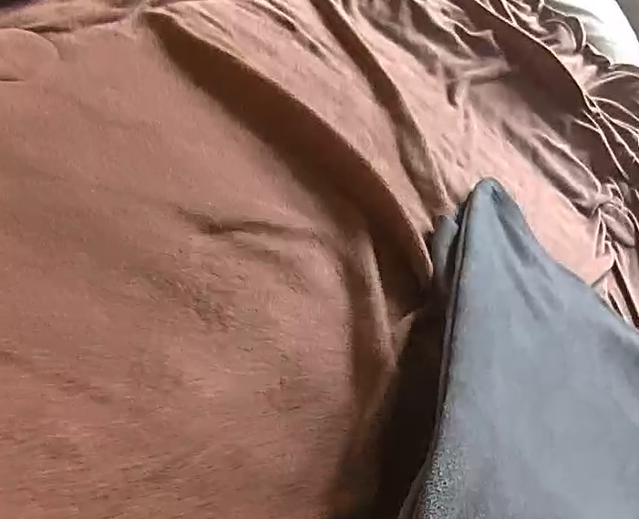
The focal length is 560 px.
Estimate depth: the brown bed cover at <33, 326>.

17.1 cm

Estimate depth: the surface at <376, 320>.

24.6 cm

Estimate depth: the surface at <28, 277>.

18.1 cm

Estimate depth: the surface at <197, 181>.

25.1 cm

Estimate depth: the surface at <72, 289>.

18.7 cm

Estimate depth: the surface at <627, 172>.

58.1 cm

